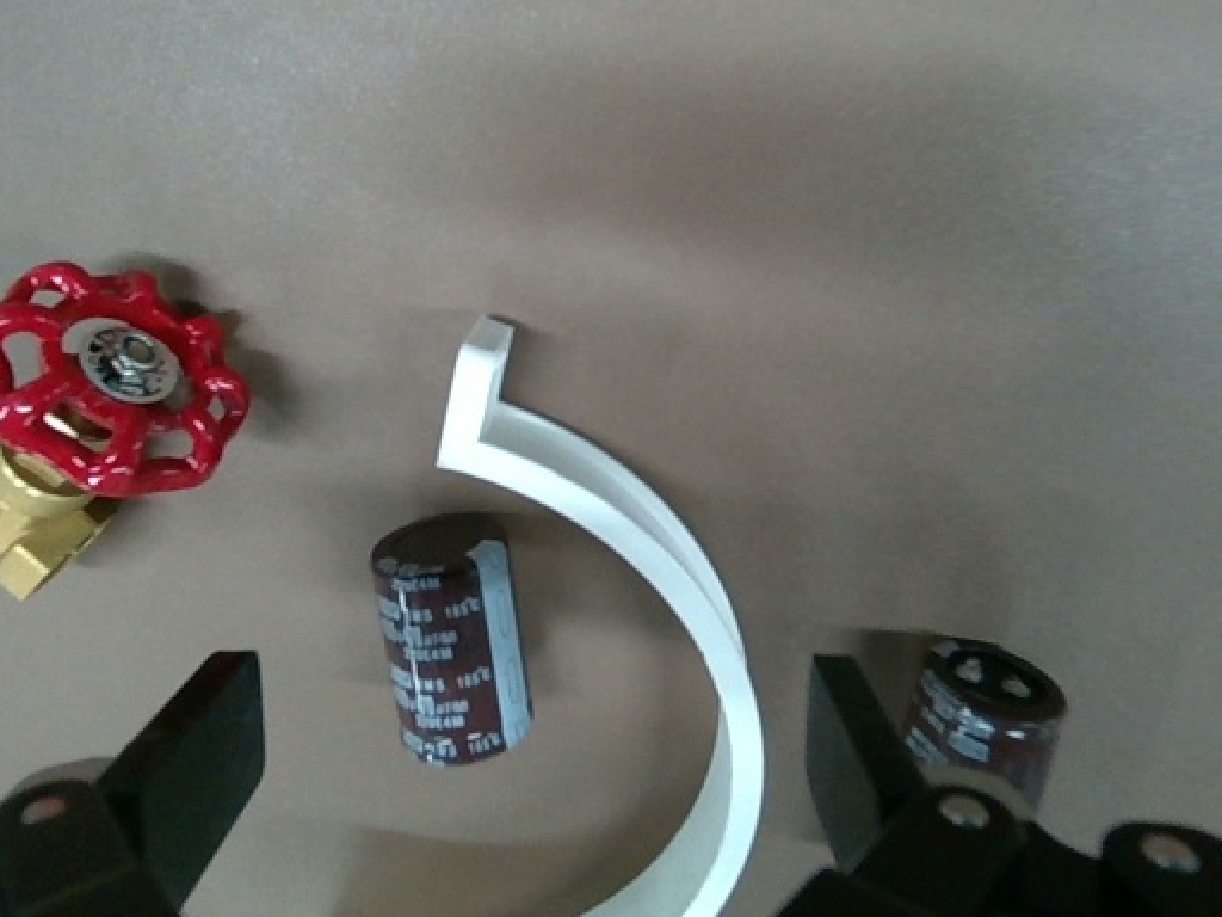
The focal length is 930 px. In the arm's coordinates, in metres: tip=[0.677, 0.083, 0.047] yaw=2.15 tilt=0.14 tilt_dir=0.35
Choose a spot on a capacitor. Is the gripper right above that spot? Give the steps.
Capacitor: pixel (445, 569)
Where the gripper would land: (555, 571)
Offset right in the picture ≈ -0.021 m
Offset up in the picture ≈ 0.014 m
Picture right, in the arm's axes = (cos(yaw), sin(yaw)) = (cos(2.15), sin(2.15)) = (-0.547, 0.837)
Picture up, in the arm's axes = (-sin(yaw), cos(yaw)) = (-0.837, -0.547)
Move = offset right × picture right + offset up × picture up = -0.021 × (-0.547, 0.837) + 0.014 × (-0.837, -0.547) = (0.000, -0.025) m
Target = tip + move = (0.677, 0.083) + (0.000, -0.025) = (0.677, 0.058) m
Distance to move = √(0.000² + (-0.025)²) = 0.025 m
Lined up (within 0.02 m)? 0.025 ≥ 0.02, so no
